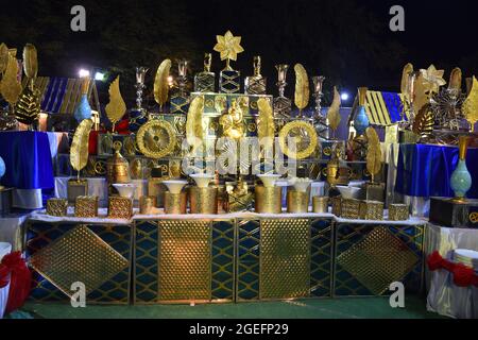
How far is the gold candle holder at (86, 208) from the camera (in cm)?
365.2
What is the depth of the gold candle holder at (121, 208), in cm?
364.0
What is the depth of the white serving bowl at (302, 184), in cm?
383.2
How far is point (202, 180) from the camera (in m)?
3.70
